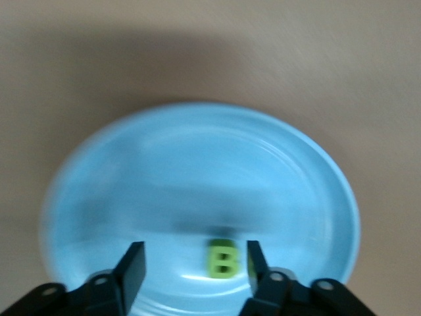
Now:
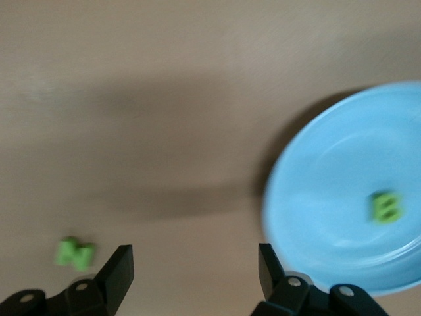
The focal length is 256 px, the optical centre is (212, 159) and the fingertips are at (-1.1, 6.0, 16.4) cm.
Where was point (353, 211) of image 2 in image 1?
[182, 253]
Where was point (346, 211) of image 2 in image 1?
[172, 251]
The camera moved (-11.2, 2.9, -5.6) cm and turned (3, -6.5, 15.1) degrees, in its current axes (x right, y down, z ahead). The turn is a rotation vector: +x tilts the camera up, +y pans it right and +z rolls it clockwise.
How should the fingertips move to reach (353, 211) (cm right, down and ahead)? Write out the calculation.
Match in image 1: (182, 253)
Lens distortion: small
Corrected for the turn = (182, 253) rotated by (-3, 6.5, -15.1) degrees = (238, 269)
Parallax in x = 238 − 353 = -115 px
Pixels from centre = 238 − 212 = 26 px
Depth = (focal length × move right − pixels from centre × move ahead) / parallax = (256 × (-11.2) − 26 × (-5.6)) / (-115) = (-2867.2 − (-145.6)) / (-115) = -2721.6 / (-115) = 23.7 cm
Right of the camera ≈ 13.3 cm
Down from the camera ≈ 4.9 cm
Offset = (right, down, depth) − fingertips = (13.3, 4.9, 23.7) − (-1.1, 6.0, 16.4) = (14.4, -1.1, 7.3) cm
Between the fingers? no
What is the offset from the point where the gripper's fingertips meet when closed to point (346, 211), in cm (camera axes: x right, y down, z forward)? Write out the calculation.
Match in image 1: (172, 251)
Lens distortion: small
Corrected for the turn = (172, 251) rotated by (-3, 6.5, -15.1) degrees = (228, 269)
Parallax in x = 228 − 346 = -118 px
Pixels from centre = 228 − 212 = 16 px
Depth = (focal length × move right − pixels from centre × move ahead) / parallax = (256 × (-11.2) − 16 × (-5.6)) / (-118) = (-2867.2 − (-89.6)) / (-118) = -2777.6 / (-118) = 23.5 cm
Right of the camera ≈ 12.4 cm
Down from the camera ≈ 4.9 cm
Offset = (right, down, depth) − fingertips = (12.4, 4.9, 23.5) − (-1.1, 6.0, 16.4) = (13.5, -1.1, 7.1) cm
Between the fingers? no
